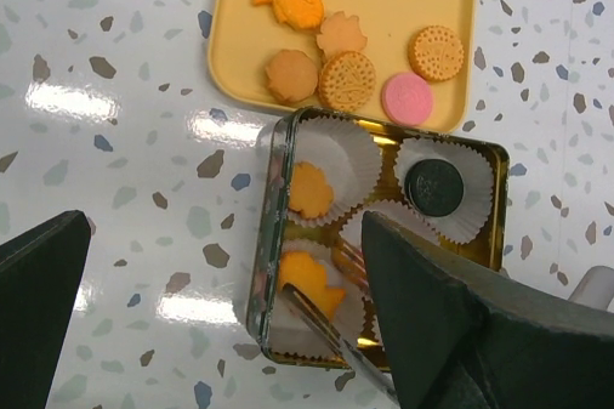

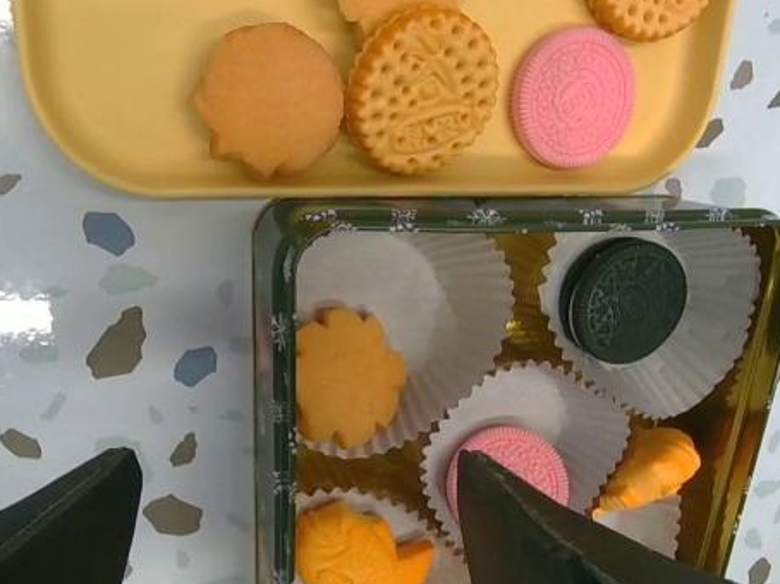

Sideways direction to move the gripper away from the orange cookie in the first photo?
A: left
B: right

A: left

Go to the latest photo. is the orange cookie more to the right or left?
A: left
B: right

A: left

